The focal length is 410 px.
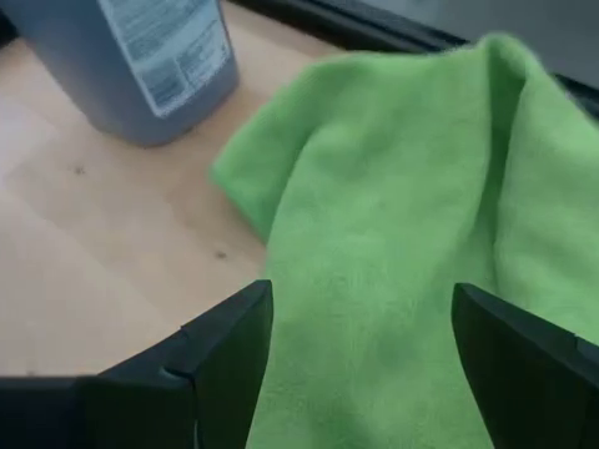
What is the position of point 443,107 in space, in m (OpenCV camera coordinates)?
(0.074, -0.060, 0.203)

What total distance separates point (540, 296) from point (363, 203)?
8.9cm

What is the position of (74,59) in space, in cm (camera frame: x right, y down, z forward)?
(-10.9, -8.1, 20.5)

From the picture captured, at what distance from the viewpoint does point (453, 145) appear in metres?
0.196

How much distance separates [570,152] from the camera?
7.00 inches

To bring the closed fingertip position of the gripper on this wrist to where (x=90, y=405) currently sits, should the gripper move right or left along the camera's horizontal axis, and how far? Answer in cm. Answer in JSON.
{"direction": "left", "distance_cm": 3.7}

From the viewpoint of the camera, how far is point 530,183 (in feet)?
0.587

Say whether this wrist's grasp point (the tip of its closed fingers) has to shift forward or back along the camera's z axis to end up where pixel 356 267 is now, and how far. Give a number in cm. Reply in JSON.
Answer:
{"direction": "forward", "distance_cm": 7.2}

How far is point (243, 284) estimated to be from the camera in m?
0.204

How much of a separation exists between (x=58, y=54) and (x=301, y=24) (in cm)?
15.7

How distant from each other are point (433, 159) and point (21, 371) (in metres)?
0.220

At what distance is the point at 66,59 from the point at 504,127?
22.0 cm

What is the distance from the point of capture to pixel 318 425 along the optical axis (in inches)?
6.25

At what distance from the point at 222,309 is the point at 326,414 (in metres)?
0.097

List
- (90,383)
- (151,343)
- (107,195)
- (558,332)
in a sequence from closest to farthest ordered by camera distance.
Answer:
(90,383), (558,332), (151,343), (107,195)

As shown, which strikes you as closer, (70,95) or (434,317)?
(434,317)

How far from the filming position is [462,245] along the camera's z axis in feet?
0.596

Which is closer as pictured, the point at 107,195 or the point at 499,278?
the point at 499,278

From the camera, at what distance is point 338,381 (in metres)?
0.161

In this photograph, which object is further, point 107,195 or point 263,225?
point 107,195

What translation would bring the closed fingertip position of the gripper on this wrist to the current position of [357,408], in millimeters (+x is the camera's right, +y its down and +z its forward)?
(5, 54, 51)

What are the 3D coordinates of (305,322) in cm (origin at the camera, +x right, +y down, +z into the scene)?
(0.3, 4.1, 16.9)

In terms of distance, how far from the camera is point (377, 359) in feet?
0.541

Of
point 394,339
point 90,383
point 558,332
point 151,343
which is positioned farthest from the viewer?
point 151,343

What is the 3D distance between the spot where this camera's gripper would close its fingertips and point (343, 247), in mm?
80

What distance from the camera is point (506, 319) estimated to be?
79 millimetres

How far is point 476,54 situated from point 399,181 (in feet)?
0.253
